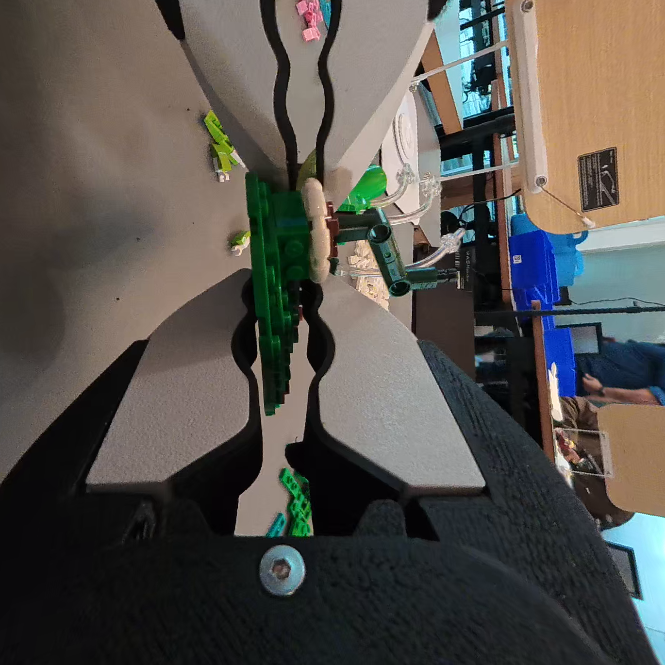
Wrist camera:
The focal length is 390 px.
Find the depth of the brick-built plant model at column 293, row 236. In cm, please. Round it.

The depth is 10 centimeters.

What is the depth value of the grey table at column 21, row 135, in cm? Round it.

Maybe 13 centimeters.

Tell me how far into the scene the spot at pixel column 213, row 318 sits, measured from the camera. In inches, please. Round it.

Somewhere near 4 inches.

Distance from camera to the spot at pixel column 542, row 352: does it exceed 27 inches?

Yes.

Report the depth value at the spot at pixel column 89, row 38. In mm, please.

I'd estimate 148 millimeters.

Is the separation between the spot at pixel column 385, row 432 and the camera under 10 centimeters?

Yes.

